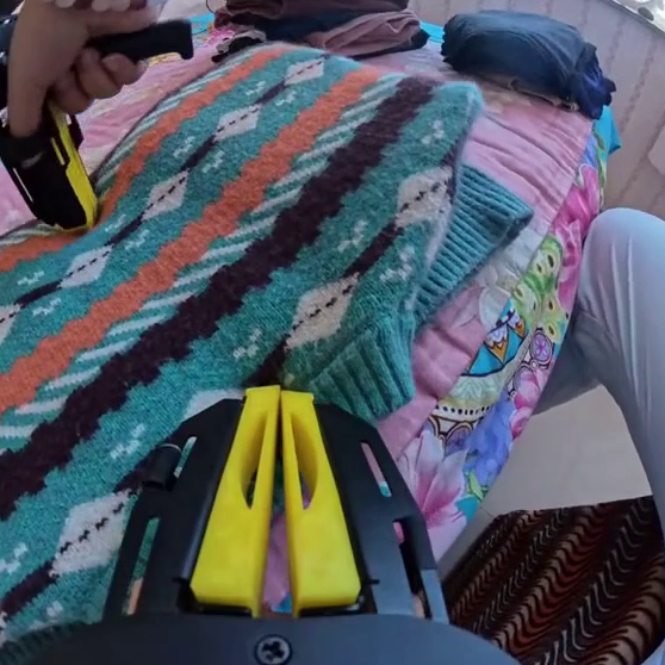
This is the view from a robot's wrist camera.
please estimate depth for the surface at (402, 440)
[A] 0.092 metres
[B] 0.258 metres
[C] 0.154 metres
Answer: [C]
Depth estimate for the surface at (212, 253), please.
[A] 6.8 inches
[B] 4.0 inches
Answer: [A]
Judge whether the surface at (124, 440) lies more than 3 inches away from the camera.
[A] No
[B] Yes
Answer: [B]
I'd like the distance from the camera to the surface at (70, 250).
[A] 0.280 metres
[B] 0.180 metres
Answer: [B]
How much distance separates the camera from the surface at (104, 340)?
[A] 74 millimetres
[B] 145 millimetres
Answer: [B]
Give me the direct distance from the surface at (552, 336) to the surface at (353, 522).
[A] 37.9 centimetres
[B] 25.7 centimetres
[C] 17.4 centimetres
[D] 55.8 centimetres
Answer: [B]
